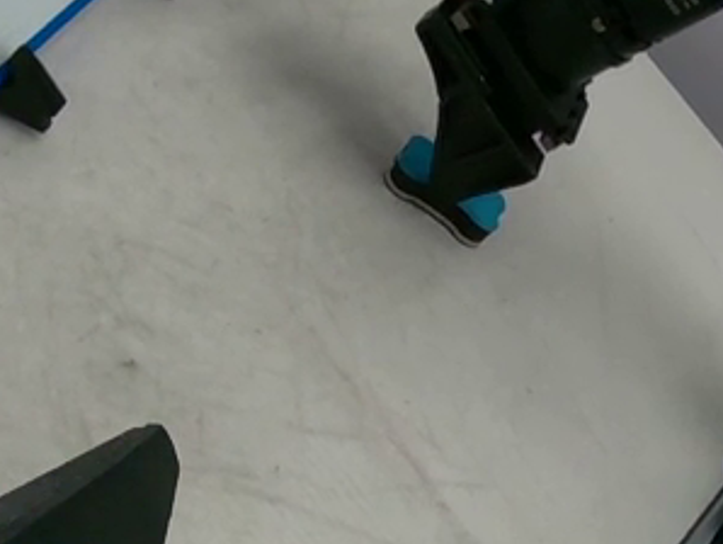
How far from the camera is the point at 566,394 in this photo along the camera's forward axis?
55.1 cm

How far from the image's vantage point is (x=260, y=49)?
58.3 cm

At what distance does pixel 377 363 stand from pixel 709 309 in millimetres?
305

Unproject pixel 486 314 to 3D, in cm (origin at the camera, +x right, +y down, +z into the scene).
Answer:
(7.4, 2.5, 55.4)

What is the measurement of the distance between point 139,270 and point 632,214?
1.260ft

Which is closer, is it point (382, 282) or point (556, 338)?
point (382, 282)

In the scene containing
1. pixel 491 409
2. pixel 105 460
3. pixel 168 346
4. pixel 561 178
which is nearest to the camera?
pixel 105 460

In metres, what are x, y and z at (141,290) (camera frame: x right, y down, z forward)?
(-0.100, 0.009, 0.450)

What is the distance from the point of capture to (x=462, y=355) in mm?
527

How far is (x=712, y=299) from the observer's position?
2.240 ft

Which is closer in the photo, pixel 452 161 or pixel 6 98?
pixel 6 98

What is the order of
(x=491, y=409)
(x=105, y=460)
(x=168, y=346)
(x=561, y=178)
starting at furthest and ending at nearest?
(x=561, y=178), (x=491, y=409), (x=168, y=346), (x=105, y=460)

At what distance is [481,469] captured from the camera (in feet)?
1.604

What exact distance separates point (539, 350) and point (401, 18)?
26.2 cm

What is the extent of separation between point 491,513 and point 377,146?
0.769 ft

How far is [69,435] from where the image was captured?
0.395 m

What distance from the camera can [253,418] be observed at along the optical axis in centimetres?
44.1

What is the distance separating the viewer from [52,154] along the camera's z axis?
18.43 inches

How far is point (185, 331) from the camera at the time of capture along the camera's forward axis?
44.9cm

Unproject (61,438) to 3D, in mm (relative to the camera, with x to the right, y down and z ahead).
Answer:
(-120, 67, 393)

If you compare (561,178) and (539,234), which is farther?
(561,178)

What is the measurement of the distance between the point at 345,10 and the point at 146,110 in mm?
189

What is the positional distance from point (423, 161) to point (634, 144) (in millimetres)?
254
